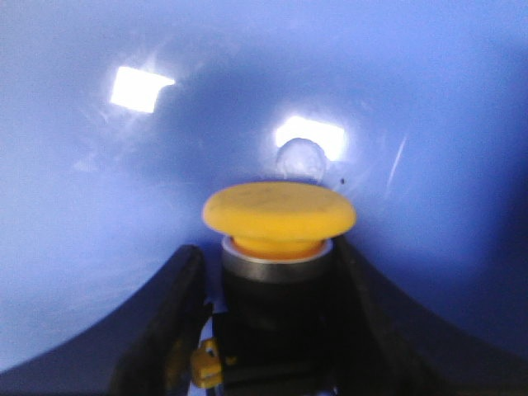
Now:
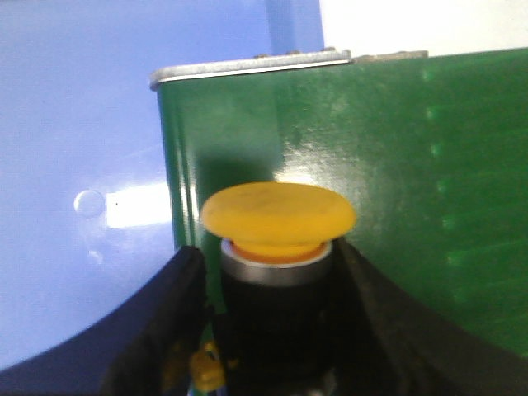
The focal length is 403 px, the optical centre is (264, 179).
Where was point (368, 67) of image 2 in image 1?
out of view
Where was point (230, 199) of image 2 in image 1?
moved
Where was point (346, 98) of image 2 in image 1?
out of view
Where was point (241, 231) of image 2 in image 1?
moved
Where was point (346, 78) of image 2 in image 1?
out of view
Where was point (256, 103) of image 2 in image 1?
out of view
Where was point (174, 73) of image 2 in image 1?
out of view
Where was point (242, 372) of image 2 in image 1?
moved
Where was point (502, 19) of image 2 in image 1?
out of view
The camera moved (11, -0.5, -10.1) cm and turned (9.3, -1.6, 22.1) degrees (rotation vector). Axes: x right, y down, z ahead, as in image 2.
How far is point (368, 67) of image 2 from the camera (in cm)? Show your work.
Same point in image 1: out of view, so can't triangulate
Depth by eye ~ 16.6 cm
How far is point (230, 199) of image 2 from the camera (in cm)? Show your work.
Same point in image 1: it moved, so can't triangulate
Depth by eye ~ 11.2 cm
